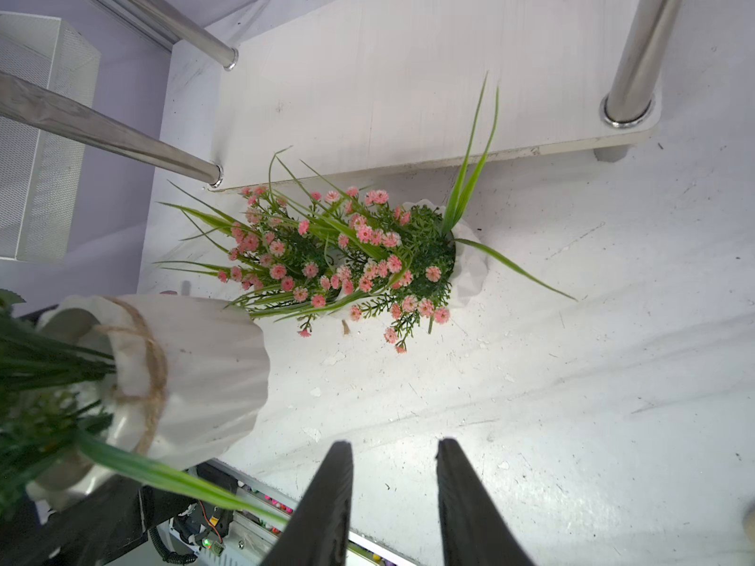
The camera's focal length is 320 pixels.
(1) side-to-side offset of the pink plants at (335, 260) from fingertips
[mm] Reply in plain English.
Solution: The horizontal offset in the image from the tool tip to the pink plants at (335, 260) is 44 mm to the left.
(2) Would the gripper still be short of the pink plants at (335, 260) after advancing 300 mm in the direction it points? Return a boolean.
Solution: False
